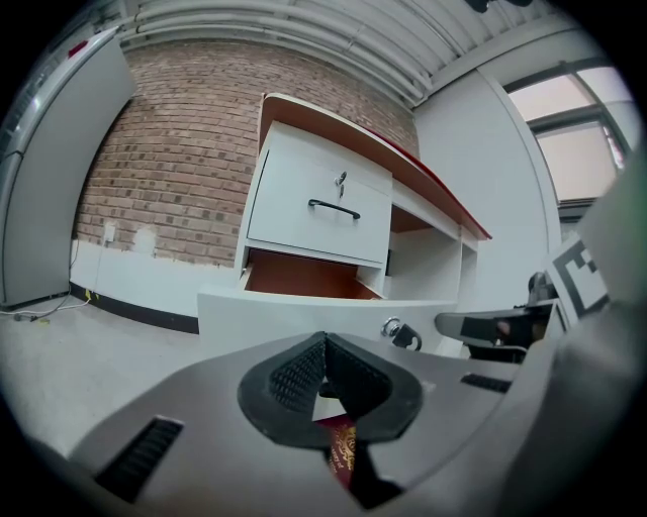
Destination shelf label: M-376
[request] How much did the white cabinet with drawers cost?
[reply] The photo can't show that.
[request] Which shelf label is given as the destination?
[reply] M-376
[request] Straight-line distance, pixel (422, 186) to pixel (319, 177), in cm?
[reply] 33.3
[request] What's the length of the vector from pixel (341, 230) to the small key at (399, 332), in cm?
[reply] 21.9
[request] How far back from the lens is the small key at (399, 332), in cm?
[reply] 13.0
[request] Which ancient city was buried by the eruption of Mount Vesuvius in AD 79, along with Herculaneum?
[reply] Pompeii was buried by that eruption.
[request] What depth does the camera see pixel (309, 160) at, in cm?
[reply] 27.7
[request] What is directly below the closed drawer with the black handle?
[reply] An open drawer.
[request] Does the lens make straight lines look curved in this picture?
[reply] Yes, it's a fisheye-like view.
